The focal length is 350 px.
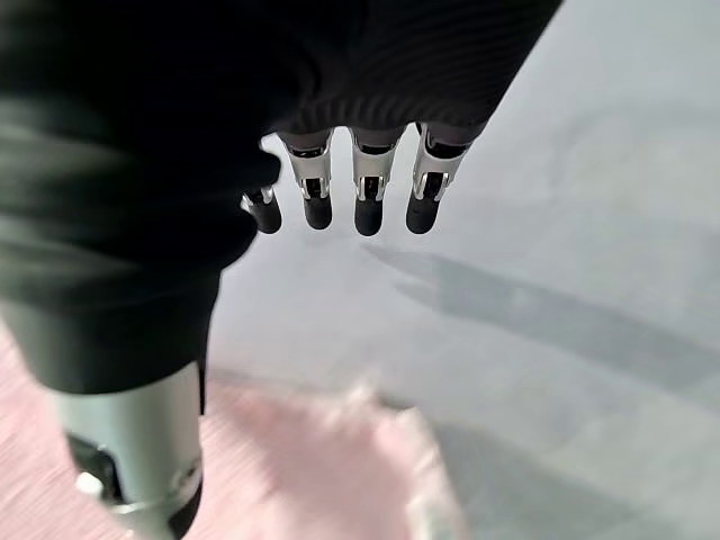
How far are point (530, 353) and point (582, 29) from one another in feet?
0.701

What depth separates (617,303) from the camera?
26.9 cm

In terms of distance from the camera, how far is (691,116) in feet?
0.751

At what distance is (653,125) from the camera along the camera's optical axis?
0.228 meters

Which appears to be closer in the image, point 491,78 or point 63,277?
point 63,277

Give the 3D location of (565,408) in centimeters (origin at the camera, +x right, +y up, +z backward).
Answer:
(18.5, -10.2, -29.5)

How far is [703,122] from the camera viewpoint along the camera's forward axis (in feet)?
0.758

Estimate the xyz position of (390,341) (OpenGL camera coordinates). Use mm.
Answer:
(35, -40, -258)

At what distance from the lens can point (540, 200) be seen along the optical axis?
23.7 centimetres

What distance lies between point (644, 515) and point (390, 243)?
36.7 cm

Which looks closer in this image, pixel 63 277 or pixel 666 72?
pixel 63 277

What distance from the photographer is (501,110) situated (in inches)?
8.50

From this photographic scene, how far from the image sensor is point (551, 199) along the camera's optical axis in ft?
0.780

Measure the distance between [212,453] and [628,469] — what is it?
35.7 cm

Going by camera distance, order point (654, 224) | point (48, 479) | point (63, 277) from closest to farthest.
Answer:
point (63, 277)
point (48, 479)
point (654, 224)

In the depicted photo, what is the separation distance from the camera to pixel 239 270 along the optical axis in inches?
8.98

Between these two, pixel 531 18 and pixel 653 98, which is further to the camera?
pixel 653 98

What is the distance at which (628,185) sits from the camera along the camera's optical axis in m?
0.240

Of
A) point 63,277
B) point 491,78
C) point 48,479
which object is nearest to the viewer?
point 63,277

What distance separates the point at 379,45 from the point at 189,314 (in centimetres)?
6.2

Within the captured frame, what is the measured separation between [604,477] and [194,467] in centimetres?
38.1

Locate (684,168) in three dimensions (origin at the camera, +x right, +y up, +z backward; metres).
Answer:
(0.234, 0.081, -0.240)

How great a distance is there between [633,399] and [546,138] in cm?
23.6
